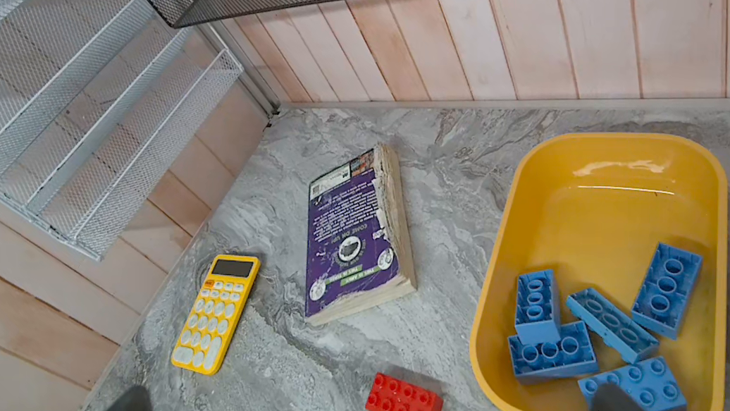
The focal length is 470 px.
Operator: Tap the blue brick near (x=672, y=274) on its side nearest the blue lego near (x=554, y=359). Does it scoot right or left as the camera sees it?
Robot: Right.
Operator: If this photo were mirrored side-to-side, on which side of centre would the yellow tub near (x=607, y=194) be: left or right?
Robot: Left.
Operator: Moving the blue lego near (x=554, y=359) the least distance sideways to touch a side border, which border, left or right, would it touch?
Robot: Right.
